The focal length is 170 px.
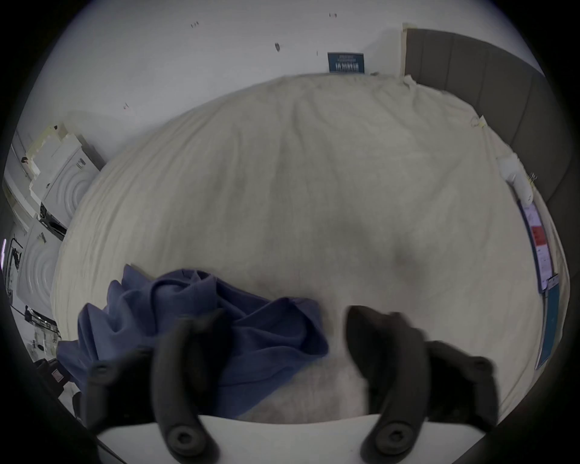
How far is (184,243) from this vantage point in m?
0.17

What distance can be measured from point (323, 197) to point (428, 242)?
110 millimetres

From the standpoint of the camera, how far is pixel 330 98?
0.30m

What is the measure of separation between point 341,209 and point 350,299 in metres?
0.08

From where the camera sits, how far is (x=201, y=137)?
0.30m

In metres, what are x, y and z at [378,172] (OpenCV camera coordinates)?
(0.098, -0.067, 0.168)

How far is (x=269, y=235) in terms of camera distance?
15.4cm

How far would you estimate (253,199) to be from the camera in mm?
179

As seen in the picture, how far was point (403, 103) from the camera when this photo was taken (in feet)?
0.83

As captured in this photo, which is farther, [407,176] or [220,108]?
[220,108]

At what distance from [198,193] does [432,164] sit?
12.17 inches

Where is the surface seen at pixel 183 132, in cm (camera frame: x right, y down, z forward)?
(-30.8, -29.0, 37.8)

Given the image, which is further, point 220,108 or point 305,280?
point 220,108

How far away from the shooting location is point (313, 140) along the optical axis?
0.711 ft

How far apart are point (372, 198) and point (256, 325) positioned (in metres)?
0.15

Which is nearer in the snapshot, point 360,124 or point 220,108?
point 360,124

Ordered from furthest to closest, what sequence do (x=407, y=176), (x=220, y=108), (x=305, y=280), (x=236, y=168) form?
(x=220, y=108) > (x=236, y=168) > (x=407, y=176) > (x=305, y=280)

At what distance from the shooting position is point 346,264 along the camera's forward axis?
13.0cm

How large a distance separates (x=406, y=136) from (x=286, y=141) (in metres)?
0.18

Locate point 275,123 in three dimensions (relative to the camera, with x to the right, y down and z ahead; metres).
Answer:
(-0.026, -0.193, 0.264)

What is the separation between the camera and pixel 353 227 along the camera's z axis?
143 mm

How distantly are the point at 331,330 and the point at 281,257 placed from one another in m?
0.07

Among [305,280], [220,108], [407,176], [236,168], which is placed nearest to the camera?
[305,280]
